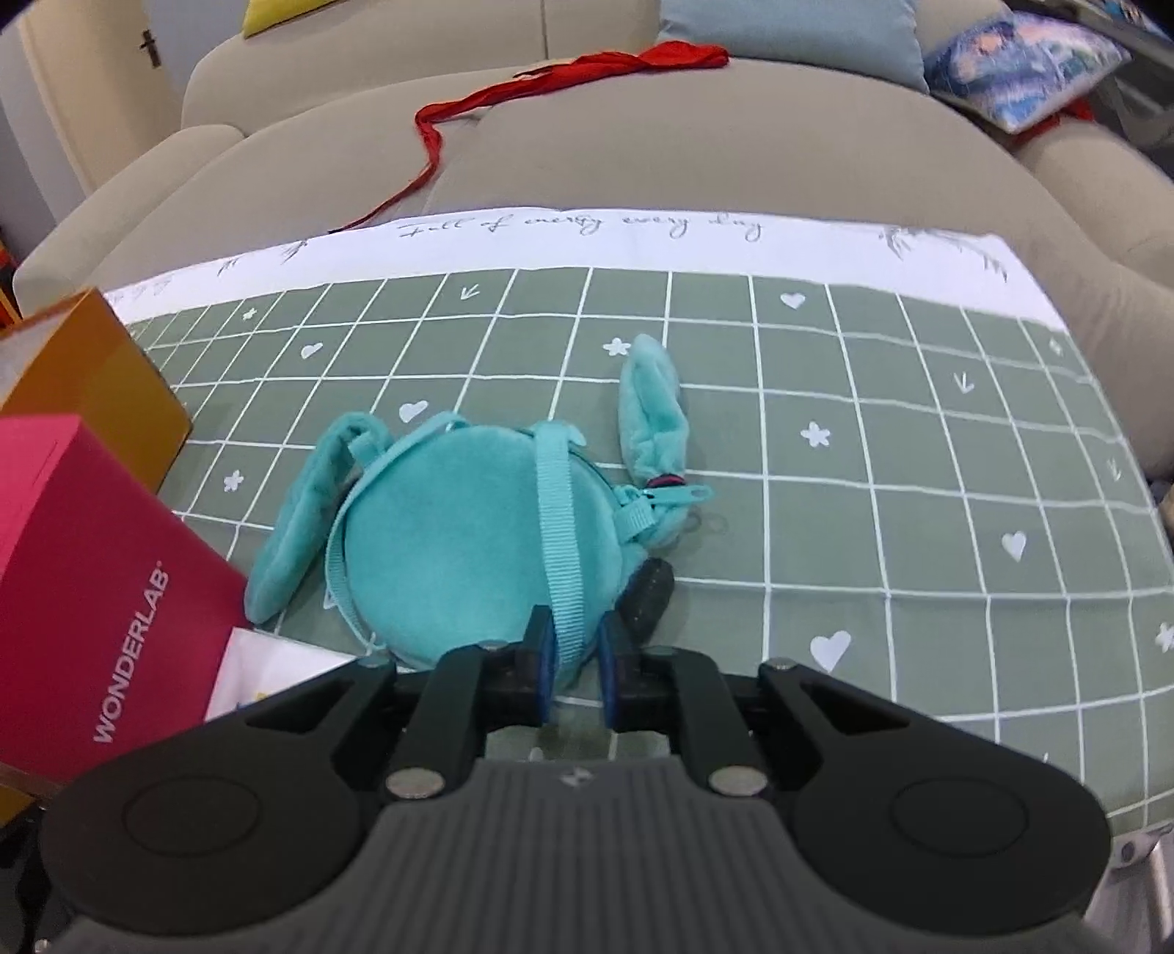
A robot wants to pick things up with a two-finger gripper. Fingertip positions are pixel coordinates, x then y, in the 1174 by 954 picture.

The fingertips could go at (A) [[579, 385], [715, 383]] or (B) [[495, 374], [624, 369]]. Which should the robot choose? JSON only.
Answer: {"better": "A", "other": "finger_hits_object"}

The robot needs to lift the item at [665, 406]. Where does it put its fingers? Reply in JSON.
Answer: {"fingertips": [[577, 410], [731, 450]]}

